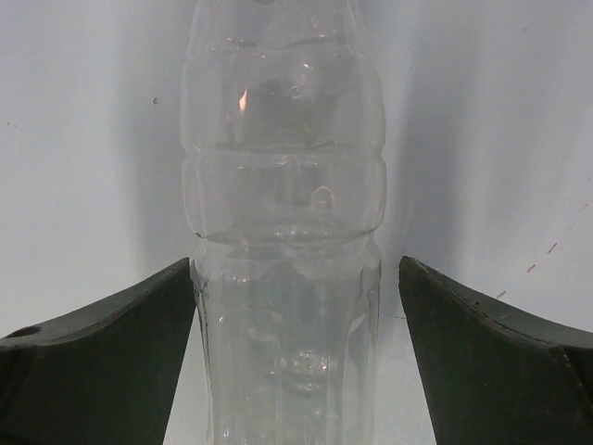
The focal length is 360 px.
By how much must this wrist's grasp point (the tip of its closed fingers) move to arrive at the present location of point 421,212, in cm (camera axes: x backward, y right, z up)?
(0.0, 5.1, 2.2)

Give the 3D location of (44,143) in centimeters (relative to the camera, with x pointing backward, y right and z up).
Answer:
(-16.9, -12.1, 3.8)

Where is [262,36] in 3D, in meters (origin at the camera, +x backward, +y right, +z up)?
(-0.129, -0.014, 0.068)

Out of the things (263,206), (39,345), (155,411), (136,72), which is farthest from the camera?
(136,72)

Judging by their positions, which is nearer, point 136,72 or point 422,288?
point 422,288

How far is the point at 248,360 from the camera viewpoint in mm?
138

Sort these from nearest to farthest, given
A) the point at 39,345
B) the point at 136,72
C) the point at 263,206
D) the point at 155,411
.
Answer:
the point at 39,345 < the point at 155,411 < the point at 263,206 < the point at 136,72

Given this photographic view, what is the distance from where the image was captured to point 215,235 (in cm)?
13.3

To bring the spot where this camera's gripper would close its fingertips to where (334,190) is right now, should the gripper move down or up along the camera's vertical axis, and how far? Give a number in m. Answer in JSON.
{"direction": "up", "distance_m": 0.030}

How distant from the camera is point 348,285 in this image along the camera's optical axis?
0.140 metres

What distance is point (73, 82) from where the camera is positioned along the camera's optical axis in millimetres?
162

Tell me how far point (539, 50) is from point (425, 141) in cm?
5.1

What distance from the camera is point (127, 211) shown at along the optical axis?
0.555ft

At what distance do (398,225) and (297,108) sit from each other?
2.51 inches

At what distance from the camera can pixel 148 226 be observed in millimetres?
169

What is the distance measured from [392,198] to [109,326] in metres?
0.112

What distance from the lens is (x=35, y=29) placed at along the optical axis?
160mm

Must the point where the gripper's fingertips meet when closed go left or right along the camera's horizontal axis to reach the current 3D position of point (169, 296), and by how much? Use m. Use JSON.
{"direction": "left", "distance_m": 0.042}

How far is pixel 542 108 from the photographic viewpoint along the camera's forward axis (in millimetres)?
136

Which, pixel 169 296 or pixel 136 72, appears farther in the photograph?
pixel 136 72

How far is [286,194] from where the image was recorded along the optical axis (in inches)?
5.15

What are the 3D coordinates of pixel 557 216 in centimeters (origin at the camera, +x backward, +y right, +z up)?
(-14.2, 10.2, 0.3)

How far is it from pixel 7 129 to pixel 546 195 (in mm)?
241

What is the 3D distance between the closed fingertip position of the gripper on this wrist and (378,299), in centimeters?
3.9

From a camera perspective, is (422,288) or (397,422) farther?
(397,422)

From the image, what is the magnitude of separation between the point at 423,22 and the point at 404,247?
88 mm

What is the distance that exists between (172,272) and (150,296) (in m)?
0.021
